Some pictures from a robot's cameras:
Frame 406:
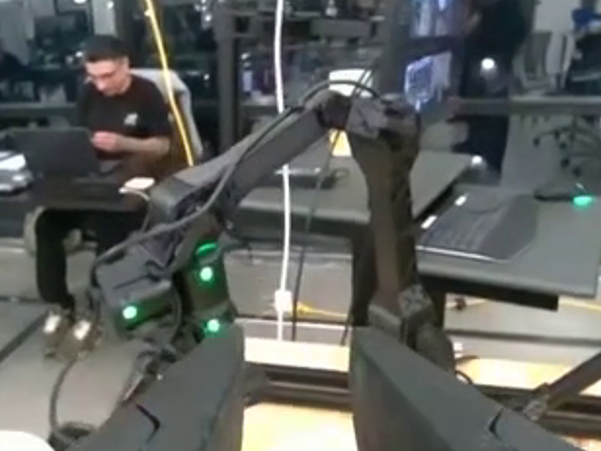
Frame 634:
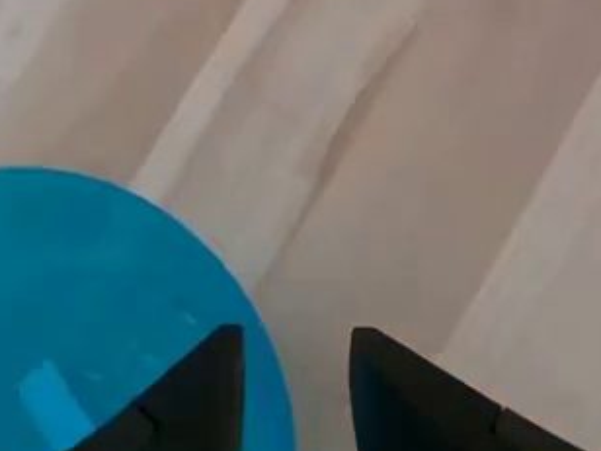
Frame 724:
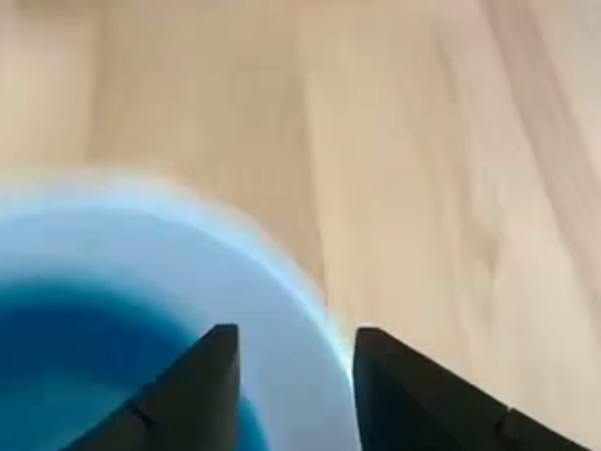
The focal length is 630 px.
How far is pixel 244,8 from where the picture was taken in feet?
1 foot
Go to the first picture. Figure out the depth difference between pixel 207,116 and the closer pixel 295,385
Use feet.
8 feet
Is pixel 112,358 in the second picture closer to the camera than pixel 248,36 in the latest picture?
yep
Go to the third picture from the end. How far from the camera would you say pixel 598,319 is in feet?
10 feet
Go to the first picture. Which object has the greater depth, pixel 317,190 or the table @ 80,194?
the table @ 80,194
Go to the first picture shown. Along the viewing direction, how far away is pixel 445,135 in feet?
12 feet
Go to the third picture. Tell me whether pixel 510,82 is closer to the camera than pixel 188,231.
nope
